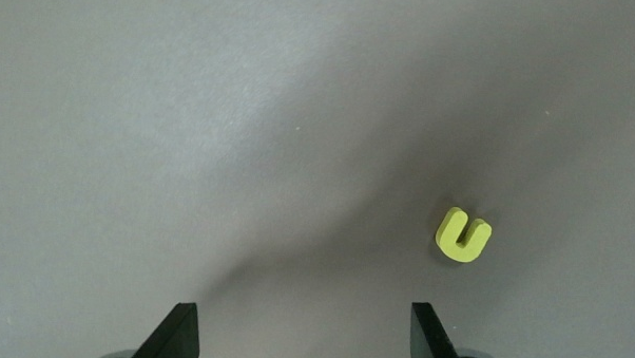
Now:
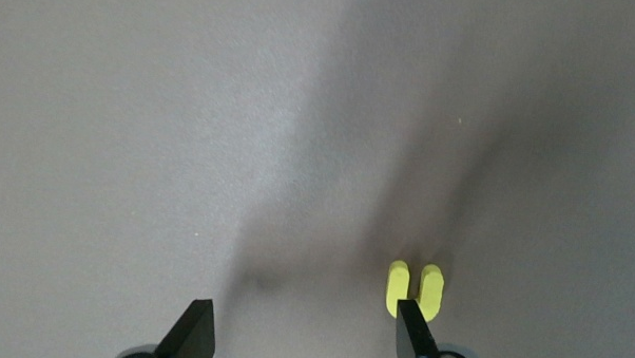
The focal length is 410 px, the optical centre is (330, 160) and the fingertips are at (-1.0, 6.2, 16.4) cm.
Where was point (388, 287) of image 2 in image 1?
[447, 225]
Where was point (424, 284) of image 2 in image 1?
[475, 232]
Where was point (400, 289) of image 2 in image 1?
[457, 228]
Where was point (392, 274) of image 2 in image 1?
[454, 216]
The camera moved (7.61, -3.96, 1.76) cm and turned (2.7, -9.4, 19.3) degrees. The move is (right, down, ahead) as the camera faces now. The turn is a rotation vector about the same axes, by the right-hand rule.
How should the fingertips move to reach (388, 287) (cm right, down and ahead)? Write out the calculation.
In image 1: (447, 225)
Lens distortion: small
With the camera's turn undone = (447, 225) rotated by (-2.7, 9.4, -19.3) degrees = (544, 192)
Disparity in x = 544 − 388 = 156 px
Pixels from centre = 544 − 330 = 214 px
Depth = (focal length × move right − pixels from centre × move ahead) ÷ disparity = (410 × 7.61 − 214 × 1.76) ÷ 156 = (3120.1 − 376.64) ÷ 156 = 2743.46 ÷ 156 = 17.6 cm
Right of the camera = (x − centre x) × depth ÷ focal length = (388 − 330) × 17.6 ÷ 410 = 2.5 cm
Down from the camera = (y − centre y) × depth ÷ focal length = (287 − 160) × 17.6 ÷ 410 = 5.5 cm
From the fingertips = (right, down, depth) − fingertips = (2.5, 5.5, 17.6) − (-1.0, 6.2, 16.4) = (3.5, -0.7, 1.2) cm
Would closing now pinch that exact spot? maybe
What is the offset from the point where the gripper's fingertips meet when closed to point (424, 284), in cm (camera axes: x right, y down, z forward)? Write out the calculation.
In image 1: (475, 232)
Lens distortion: small
With the camera's turn undone = (475, 232) rotated by (-2.7, 9.4, -19.3) degrees = (577, 190)
Disparity in x = 577 − 424 = 153 px
Pixels from centre = 577 − 330 = 247 px
Depth = (focal length × move right − pixels from centre × move ahead) ÷ disparity = (410 × 7.61 − 247 × 1.76) ÷ 153 = (3120.1 − 434.72) ÷ 153 = 2685.38 ÷ 153 = 17.6 cm
Right of the camera = (x − centre x) × depth ÷ focal length = (424 − 330) × 17.6 ÷ 410 = 4.0 cm
Down from the camera = (y − centre y) × depth ÷ focal length = (284 − 160) × 17.6 ÷ 410 = 5.3 cm
From the fingertips = (right, down, depth) − fingertips = (4.0, 5.3, 17.6) − (-1.0, 6.2, 16.4) = (5.0, -0.9, 1.2) cm
Would closing now pinch that exact spot? no
